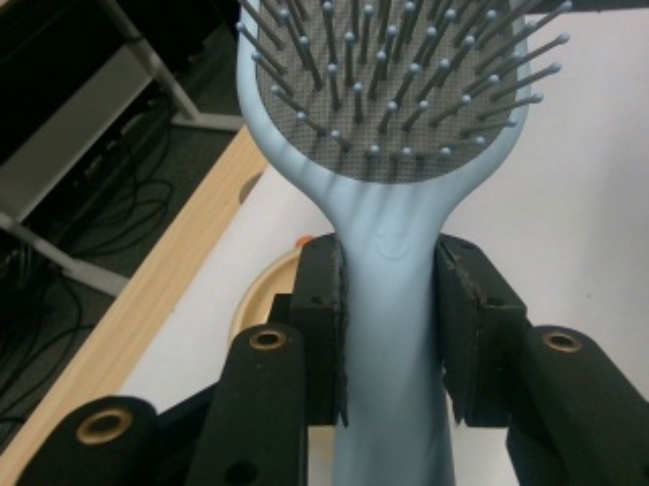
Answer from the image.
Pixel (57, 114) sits 147.8 centimeters from the camera.
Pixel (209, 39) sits 226.8 centimeters from the camera.
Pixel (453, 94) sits 8.7 centimeters from the camera.
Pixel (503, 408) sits 7.3 centimeters from the camera.
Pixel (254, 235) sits 39.1 centimeters from the camera.
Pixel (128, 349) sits 40.1 centimeters from the camera.
